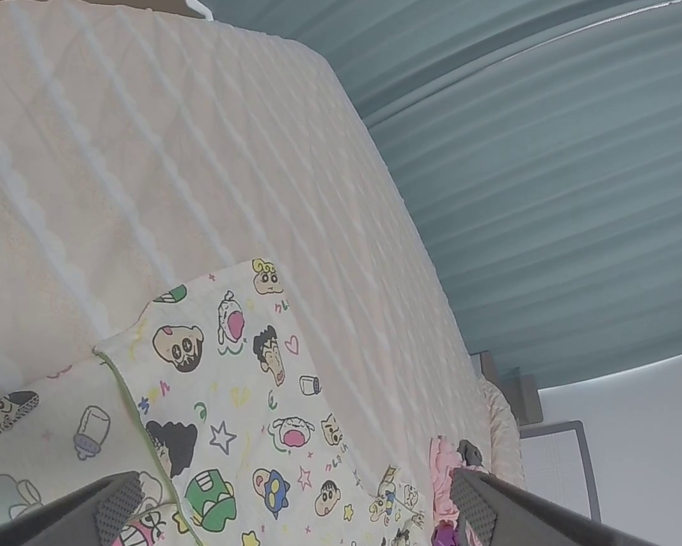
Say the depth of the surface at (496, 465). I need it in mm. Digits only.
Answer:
1133
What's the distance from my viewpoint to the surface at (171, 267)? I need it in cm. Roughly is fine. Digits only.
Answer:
27
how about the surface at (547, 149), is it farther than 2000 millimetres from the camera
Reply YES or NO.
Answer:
NO
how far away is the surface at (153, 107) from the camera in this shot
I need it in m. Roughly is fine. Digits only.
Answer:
0.31
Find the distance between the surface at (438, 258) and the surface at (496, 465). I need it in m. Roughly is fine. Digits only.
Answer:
0.96
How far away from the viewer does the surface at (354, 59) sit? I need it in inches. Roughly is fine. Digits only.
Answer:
51
